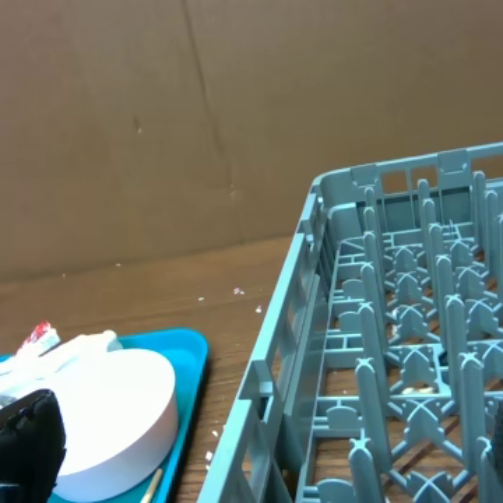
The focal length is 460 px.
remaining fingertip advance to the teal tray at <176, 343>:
11.8 in
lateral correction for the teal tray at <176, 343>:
left
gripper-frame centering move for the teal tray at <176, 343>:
4.0 in to the left, 7.9 in down
